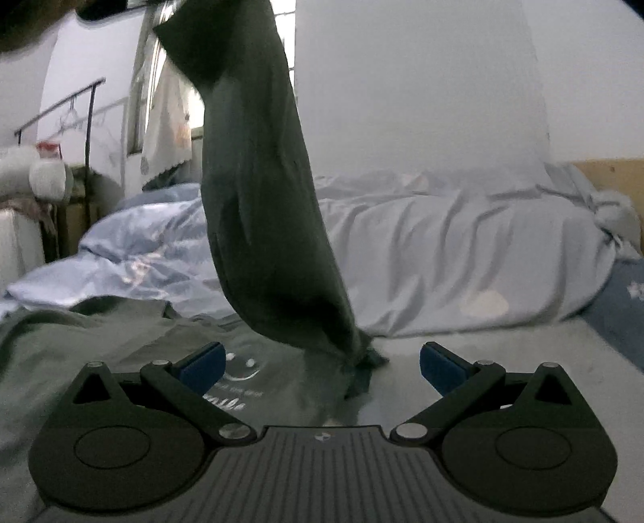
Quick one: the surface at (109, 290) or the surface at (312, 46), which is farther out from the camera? The surface at (312, 46).
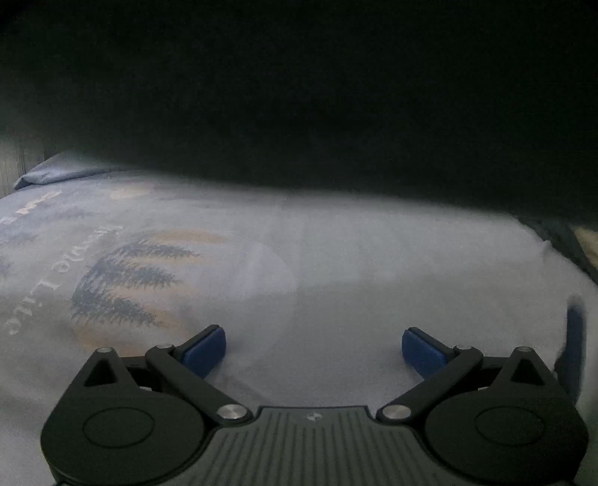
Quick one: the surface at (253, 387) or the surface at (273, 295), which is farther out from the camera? The surface at (273, 295).
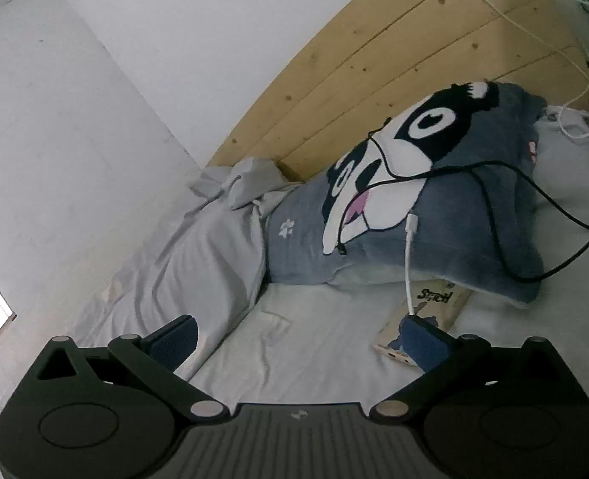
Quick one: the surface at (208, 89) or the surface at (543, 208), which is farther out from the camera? The surface at (208, 89).
